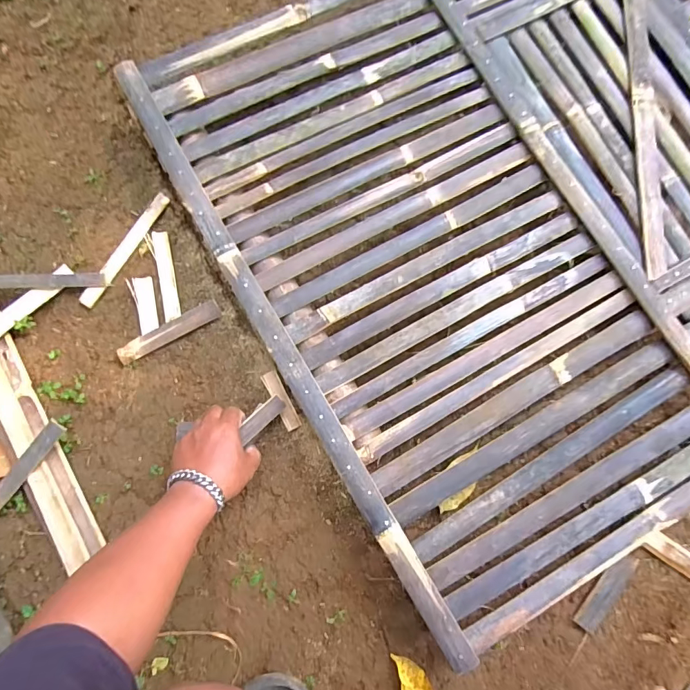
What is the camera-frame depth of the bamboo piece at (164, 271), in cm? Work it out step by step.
Edges: (159, 232), (173, 319)
Actual size parallel to the image plane ≈ 12.9 cm
Apparent size = √((173 - 159)² + (319 - 232)²) = 88 px
Focal length ≈ 430 px
Depth = focal length · actual size / apparent size = 430 · 12.9 / 88 = 63.0 cm
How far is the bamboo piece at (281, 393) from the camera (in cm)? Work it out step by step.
Edges: (266, 372), (296, 429)
Actual size parallel to the image plane ≈ 9.0 cm
Apparent size = √((296 - 266)² + (429 - 372)²) = 64 px
Depth = focal length · actual size / apparent size = 430 · 9.0 / 64 = 60.5 cm
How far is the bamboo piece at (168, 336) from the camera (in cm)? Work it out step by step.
Edges: (118, 358), (219, 306)
Actual size parallel to the image plane ≈ 16.0 cm
Apparent size = √((219 - 118)² + (358 - 306)²) = 114 px
Depth = focal length · actual size / apparent size = 430 · 16.0 / 114 = 60.4 cm
